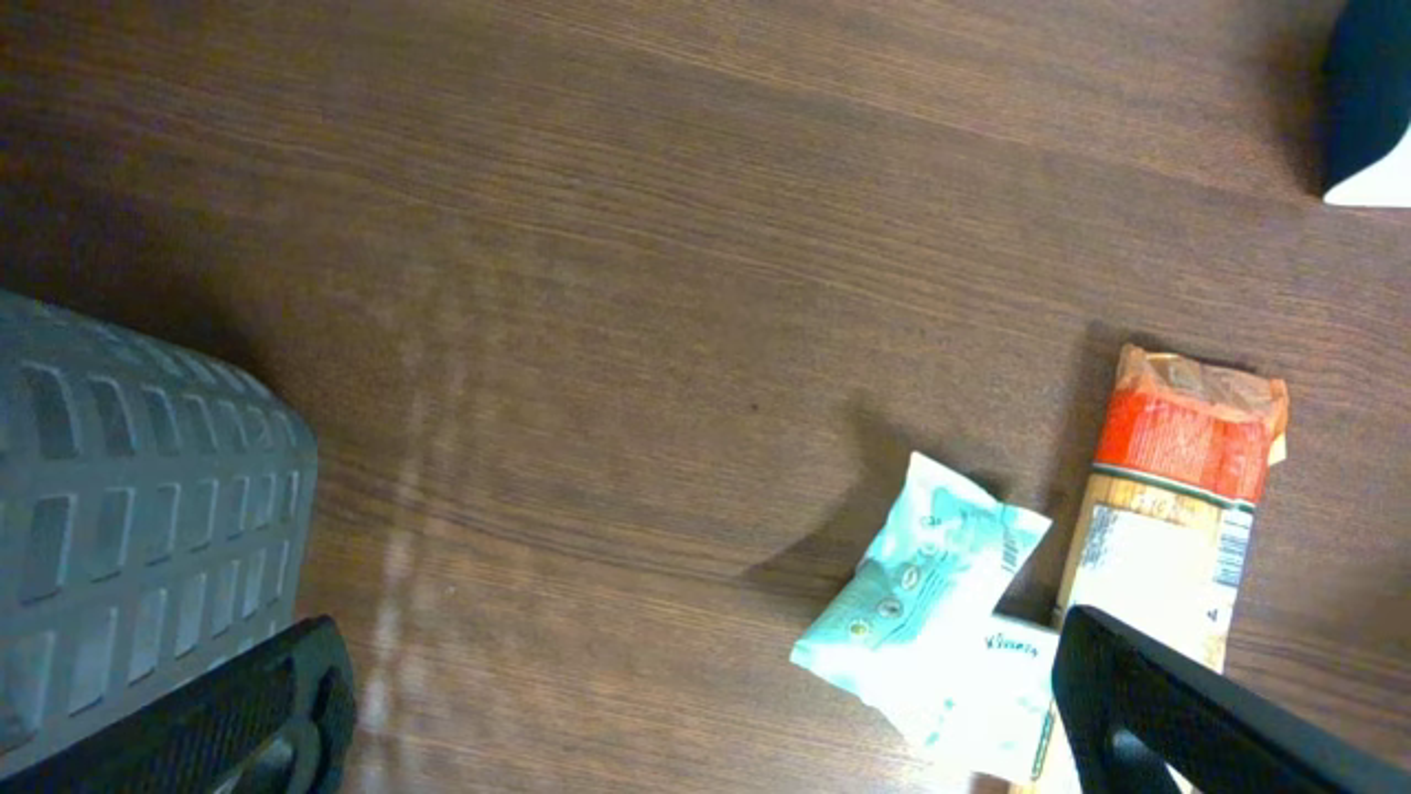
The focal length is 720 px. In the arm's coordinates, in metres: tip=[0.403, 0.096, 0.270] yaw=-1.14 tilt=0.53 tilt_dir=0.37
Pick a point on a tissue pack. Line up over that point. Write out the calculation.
Tissue pack: pixel (927, 594)
Going straight down, the gripper lands at: (686, 501)
Gap right in the image ≈ 0.114 m
Gap up in the image ≈ -0.040 m
Image right, in the arm's axes = (cos(yaw), sin(yaw)) = (cos(-1.14), sin(-1.14)) = (0.418, -0.909)
Image up, in the arm's axes = (-sin(yaw), cos(yaw)) = (0.909, 0.418)
Move = gap right × image right + gap up × image up = 0.114 × (0.418, -0.909) + (-0.040) × (0.909, 0.418) = (0.011, -0.120) m
Goal = tip + move = (0.403, 0.096) + (0.011, -0.120) = (0.414, -0.024) m
Length of the move = √(0.011² + (-0.120)²) = 0.121 m
Lined up before moving (within 0.02 m)? 0.121 ≥ 0.02, so no
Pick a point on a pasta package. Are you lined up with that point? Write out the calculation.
Pasta package: pixel (1178, 508)
Going straight down, the gripper lands at: (686, 501)
Gap right in the image ≈ 0.243 m
Gap up in the image ≈ -0.001 m
Image right, in the arm's axes = (cos(yaw), sin(yaw)) = (cos(-1.14), sin(-1.14)) = (0.418, -0.909)
Image up, in the arm's axes = (-sin(yaw), cos(yaw)) = (0.909, 0.418)
Move = gap right × image right + gap up × image up = 0.243 × (0.418, -0.909) + (-0.001) × (0.909, 0.418) = (0.101, -0.221) m
Goal = tip + move = (0.403, 0.096) + (0.101, -0.221) = (0.504, -0.125) m
Length of the move = √(0.101² + (-0.221)²) = 0.243 m
Lined up (within 0.02 m)? 0.243 ≥ 0.02, so no
